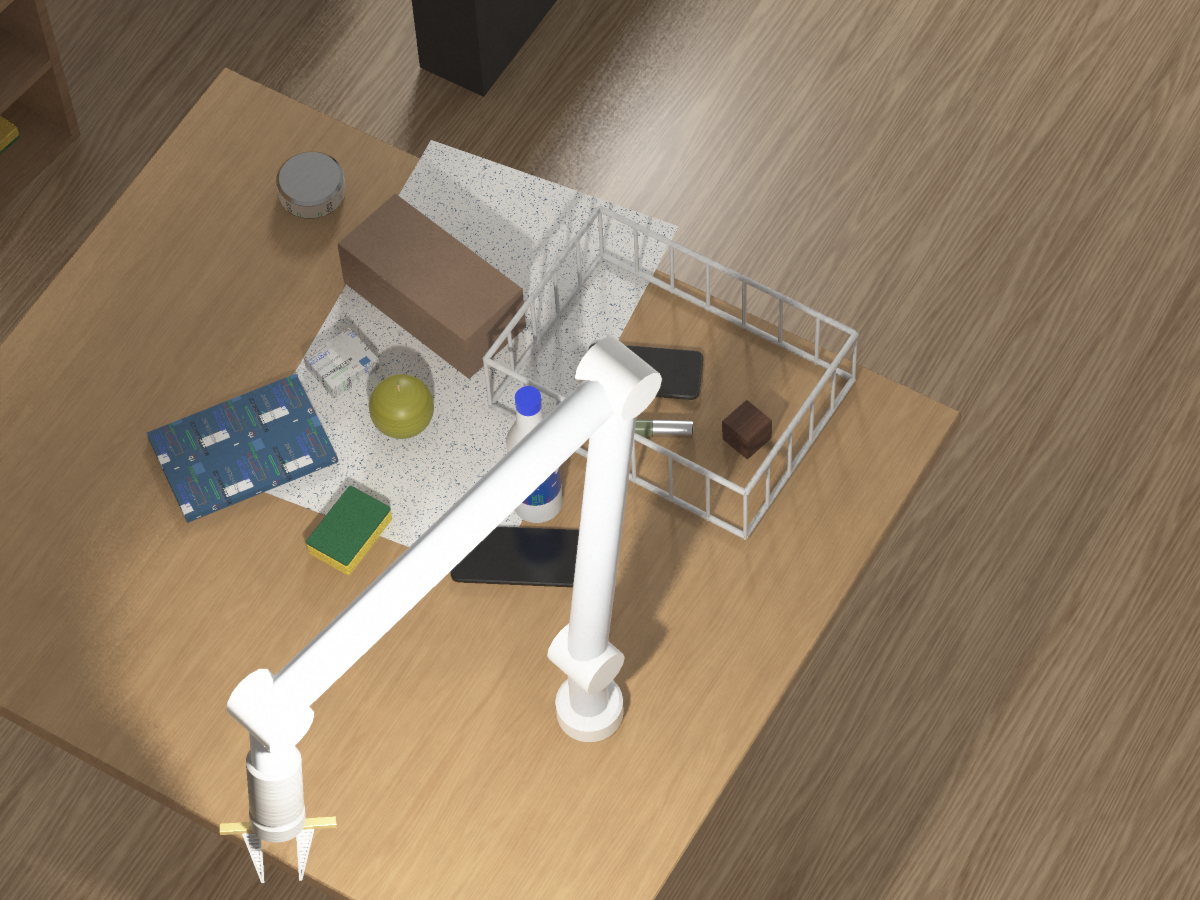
The camera sees the phone at pixel (521, 558) at a depth of 399 centimeters.
From the lens, the box at pixel (430, 284) is about 411 centimeters away.
The depth of pixel (268, 473) is 406 centimeters.
Seen from the camera, pixel (426, 218) lies at a depth of 416 centimeters.
Relative to the camera, the battery at pixel (664, 428) sits at a depth of 407 centimeters.
